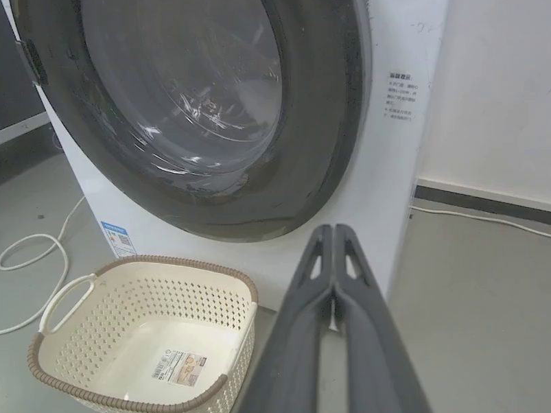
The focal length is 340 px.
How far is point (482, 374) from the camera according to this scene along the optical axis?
1.789 ft

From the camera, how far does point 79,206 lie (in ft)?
3.547

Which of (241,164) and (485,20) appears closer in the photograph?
(241,164)

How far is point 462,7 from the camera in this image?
679 millimetres

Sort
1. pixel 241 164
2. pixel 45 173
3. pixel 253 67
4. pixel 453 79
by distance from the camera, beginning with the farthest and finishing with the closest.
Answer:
pixel 45 173 → pixel 453 79 → pixel 241 164 → pixel 253 67

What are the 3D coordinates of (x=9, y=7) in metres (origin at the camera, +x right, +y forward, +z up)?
(-0.369, 0.506, 0.278)

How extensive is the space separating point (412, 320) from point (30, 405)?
70.7 centimetres

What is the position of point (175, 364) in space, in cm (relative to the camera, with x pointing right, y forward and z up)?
(-18.0, 62.6, -28.7)

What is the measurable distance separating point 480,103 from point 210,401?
834mm

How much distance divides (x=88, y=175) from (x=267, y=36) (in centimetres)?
45.8

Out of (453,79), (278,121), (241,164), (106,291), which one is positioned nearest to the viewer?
(278,121)

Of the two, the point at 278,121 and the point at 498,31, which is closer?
the point at 278,121

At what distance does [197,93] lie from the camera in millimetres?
507

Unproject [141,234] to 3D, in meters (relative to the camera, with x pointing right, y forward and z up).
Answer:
(-0.268, 0.717, -0.057)

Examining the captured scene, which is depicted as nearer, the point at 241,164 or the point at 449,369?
the point at 241,164

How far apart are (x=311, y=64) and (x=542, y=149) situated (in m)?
0.752

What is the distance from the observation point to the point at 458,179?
88.4cm

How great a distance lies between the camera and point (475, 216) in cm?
88.3

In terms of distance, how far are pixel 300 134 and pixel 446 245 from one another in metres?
0.633

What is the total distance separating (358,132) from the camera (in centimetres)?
33.5

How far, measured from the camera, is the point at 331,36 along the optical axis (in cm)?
29.2

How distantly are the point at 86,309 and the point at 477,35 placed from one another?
0.950 meters

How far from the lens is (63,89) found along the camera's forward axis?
1.734ft
